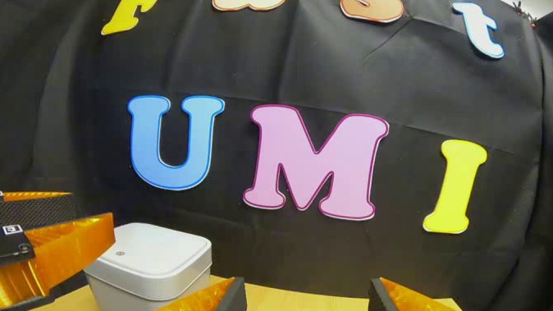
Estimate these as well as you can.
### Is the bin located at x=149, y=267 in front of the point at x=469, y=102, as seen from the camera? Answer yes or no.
yes

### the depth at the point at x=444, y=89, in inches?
24.6 inches

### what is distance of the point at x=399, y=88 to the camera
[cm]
64.3 centimeters

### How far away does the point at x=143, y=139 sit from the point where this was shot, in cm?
72.2 centimeters

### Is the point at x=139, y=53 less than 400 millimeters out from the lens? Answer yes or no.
no

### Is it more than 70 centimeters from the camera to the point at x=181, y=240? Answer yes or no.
no

